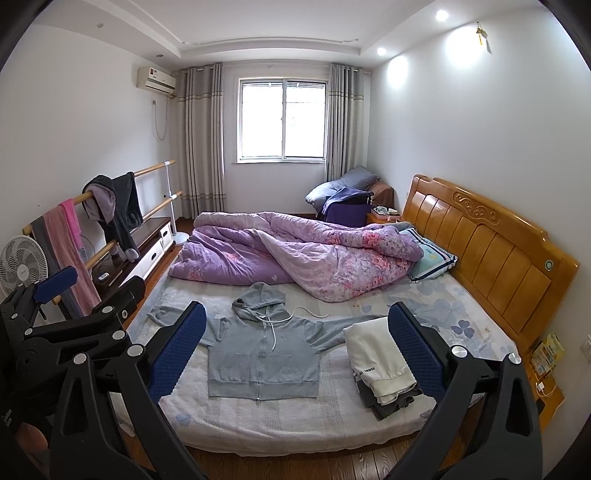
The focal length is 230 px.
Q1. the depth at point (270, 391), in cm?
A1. approx. 67.5 cm

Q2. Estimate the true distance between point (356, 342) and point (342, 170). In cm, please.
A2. approx. 304.7 cm

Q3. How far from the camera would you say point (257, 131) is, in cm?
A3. approx. 319.9 cm

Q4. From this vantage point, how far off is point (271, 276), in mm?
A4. approx. 1287 mm

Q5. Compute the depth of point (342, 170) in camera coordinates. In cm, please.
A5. approx. 338.8 cm

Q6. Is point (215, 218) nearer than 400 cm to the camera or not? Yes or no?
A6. yes

